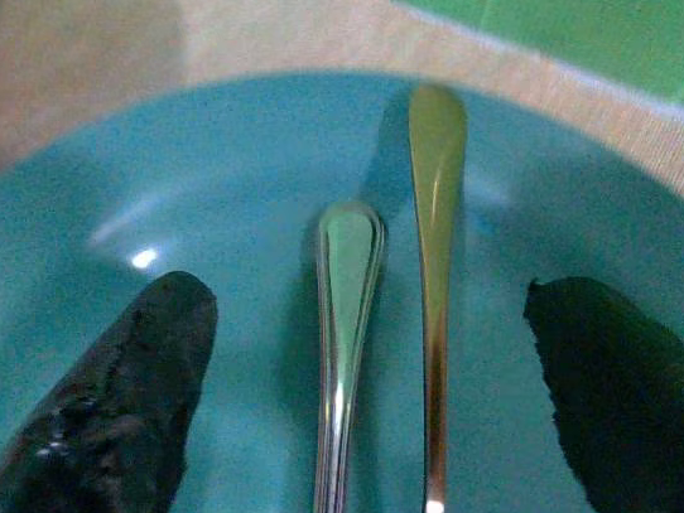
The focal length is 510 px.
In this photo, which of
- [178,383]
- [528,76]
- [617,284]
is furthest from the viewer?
[528,76]

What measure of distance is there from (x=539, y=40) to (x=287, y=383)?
136 millimetres

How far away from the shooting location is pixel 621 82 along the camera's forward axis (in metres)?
0.163

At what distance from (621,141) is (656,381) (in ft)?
0.381

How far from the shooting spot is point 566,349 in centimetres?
8.7

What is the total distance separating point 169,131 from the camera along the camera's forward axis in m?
0.126

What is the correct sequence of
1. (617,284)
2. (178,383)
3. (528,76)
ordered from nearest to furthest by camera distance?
1. (178,383)
2. (617,284)
3. (528,76)

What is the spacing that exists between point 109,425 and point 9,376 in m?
0.064

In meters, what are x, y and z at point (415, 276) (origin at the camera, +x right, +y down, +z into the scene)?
(0.018, 0.005, 0.124)

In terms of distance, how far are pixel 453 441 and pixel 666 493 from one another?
0.048m

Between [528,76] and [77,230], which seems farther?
[528,76]

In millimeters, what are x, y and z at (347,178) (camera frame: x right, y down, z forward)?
(2, -21, 135)

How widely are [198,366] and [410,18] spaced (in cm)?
15.6

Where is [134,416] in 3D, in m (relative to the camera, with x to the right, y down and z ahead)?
(-0.027, 0.021, 0.067)

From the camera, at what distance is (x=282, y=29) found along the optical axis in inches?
7.39

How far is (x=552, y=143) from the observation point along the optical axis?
0.127 m

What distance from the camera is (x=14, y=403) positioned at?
10.9 cm

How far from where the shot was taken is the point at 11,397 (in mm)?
110

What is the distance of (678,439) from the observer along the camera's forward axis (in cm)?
6.3

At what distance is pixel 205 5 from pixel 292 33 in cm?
3.8

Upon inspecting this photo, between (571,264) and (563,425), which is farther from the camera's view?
(571,264)

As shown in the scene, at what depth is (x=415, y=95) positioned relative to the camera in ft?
0.417

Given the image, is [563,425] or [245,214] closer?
[563,425]
